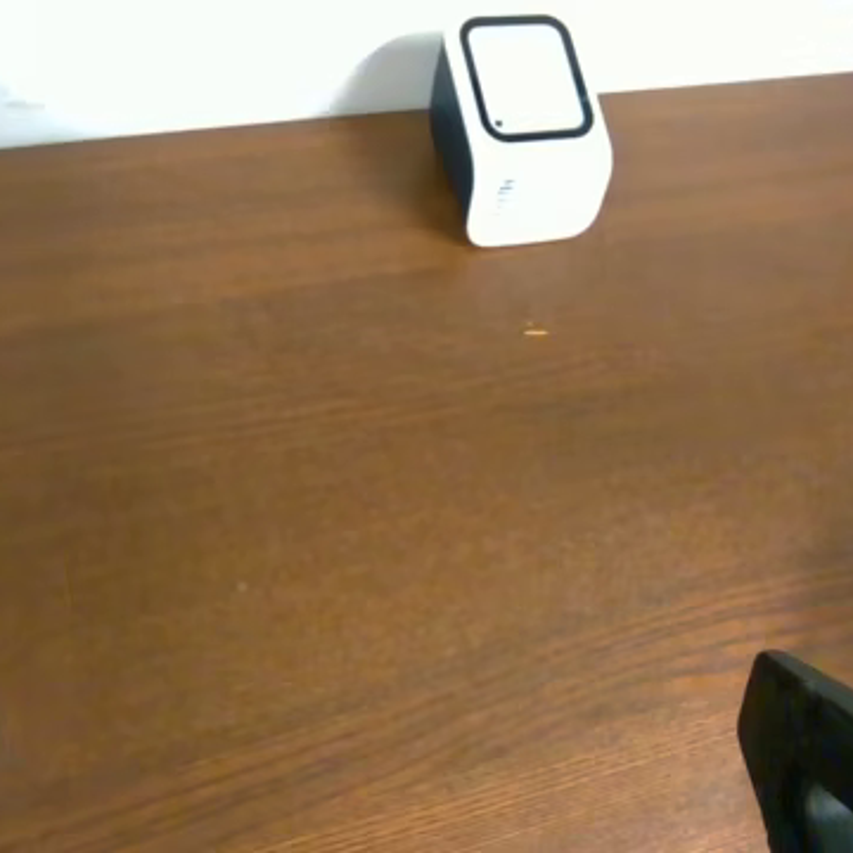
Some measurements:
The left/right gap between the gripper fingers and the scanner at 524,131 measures 3.6 inches to the right.
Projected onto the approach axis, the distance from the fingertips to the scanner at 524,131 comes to 16.3 inches.
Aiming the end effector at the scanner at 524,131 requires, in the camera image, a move up.
